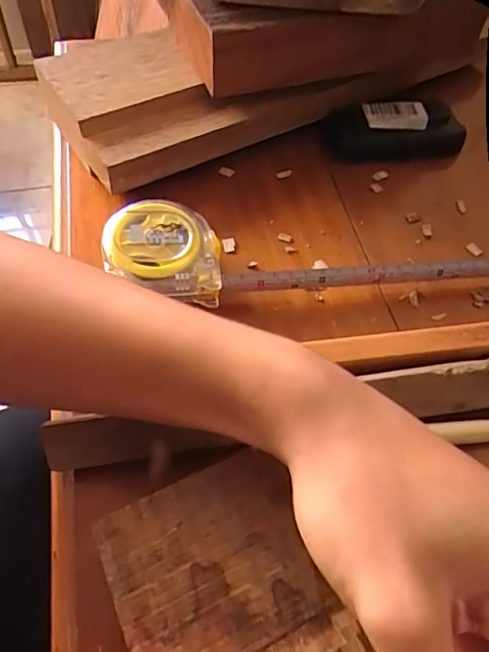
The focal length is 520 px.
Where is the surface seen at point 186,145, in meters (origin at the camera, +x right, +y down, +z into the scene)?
(-0.041, -0.127, 0.363)

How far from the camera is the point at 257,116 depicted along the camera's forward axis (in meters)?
0.38

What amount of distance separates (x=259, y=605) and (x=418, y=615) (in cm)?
7.5

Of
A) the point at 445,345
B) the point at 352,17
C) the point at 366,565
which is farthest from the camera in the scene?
the point at 352,17

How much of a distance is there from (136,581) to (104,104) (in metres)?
0.30

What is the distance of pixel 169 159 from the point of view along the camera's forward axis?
0.36m

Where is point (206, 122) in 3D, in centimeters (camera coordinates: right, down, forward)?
(-2.7, -14.5, 36.7)

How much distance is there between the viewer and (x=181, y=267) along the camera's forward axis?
304mm

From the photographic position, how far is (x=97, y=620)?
0.23m

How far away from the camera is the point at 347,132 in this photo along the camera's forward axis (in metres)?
0.40

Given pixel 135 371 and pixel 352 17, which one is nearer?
pixel 135 371

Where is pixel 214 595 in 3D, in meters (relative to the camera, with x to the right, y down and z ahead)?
(-0.012, 0.105, 0.200)

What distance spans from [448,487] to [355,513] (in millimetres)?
30

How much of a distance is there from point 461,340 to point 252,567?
17.4 cm

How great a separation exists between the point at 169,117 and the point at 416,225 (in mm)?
193

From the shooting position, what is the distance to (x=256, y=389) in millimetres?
177

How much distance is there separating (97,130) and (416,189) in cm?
23.6

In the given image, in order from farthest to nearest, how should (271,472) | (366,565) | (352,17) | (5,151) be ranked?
(5,151), (352,17), (271,472), (366,565)

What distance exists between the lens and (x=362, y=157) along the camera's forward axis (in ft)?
1.30

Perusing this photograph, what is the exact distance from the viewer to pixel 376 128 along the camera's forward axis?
0.39m

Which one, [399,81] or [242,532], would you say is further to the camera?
[399,81]

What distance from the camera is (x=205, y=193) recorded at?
38.2 cm

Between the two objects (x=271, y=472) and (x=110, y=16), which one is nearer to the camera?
(x=271, y=472)
